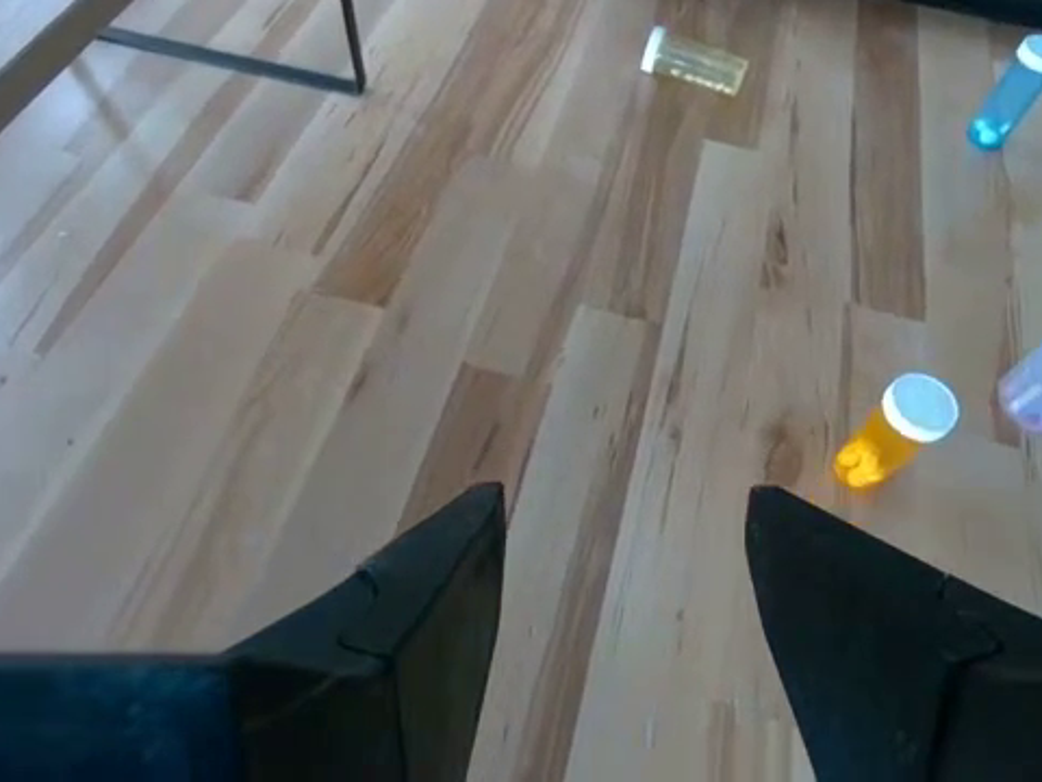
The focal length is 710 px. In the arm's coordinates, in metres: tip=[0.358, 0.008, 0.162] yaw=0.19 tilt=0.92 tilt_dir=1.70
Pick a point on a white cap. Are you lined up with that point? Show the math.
White cap: pixel (921, 405)
Spot straight below the gripper: (569, 707)
Error right in the picture ≈ 0.129 m
Error up in the picture ≈ 0.096 m
Picture right, in the arm's axes = (cos(yaw), sin(yaw)) = (cos(0.19), sin(0.19)) = (0.982, 0.189)
Picture up, in the arm's axes = (-sin(yaw), cos(yaw)) = (-0.189, 0.982)
Move = error right × picture right + error up × picture up = 0.129 × (0.982, 0.189) + 0.096 × (-0.189, 0.982) = (0.109, 0.119) m
Goal = tip + move = (0.358, 0.008) + (0.109, 0.119) = (0.467, 0.127) m
Length of the move = √(0.109² + 0.119²) = 0.161 m
Lined up (within 0.02 m)? 0.161 ≥ 0.02, so no
